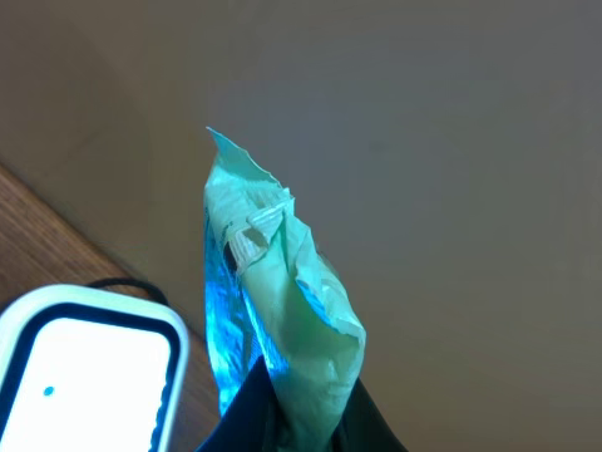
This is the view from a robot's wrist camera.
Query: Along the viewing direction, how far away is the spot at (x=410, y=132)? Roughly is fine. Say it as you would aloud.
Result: eighteen centimetres
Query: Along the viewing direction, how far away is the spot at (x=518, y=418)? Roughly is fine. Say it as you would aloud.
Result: thirty-one centimetres
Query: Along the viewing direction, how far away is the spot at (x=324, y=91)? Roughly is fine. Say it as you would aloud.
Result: eighteen centimetres
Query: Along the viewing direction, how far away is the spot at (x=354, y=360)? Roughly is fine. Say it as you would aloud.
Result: seven centimetres
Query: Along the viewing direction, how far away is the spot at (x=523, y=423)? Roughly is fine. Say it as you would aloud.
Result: thirty-one centimetres
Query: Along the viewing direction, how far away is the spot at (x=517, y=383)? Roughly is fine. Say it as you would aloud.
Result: twenty-eight centimetres
